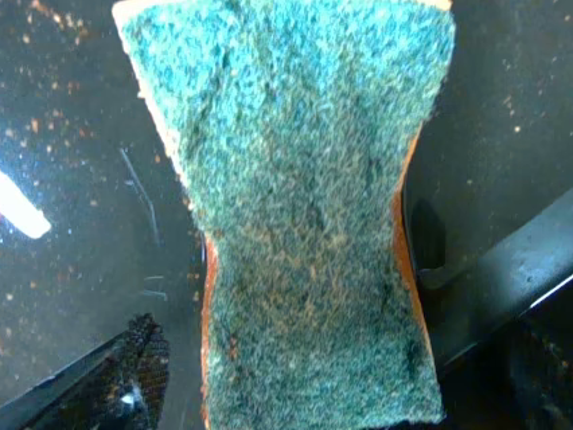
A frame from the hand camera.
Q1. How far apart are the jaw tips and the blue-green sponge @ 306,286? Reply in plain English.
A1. Measured from the fingertips, the blue-green sponge @ 306,286 is 1.5 cm away.

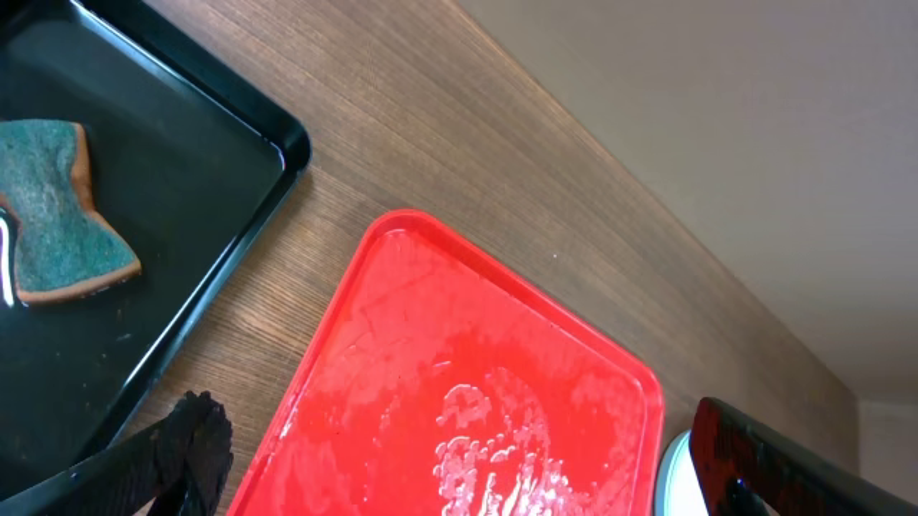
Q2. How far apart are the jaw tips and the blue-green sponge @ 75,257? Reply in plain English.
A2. Measured from the fingertips, the blue-green sponge @ 75,257 is 25.0 cm away.

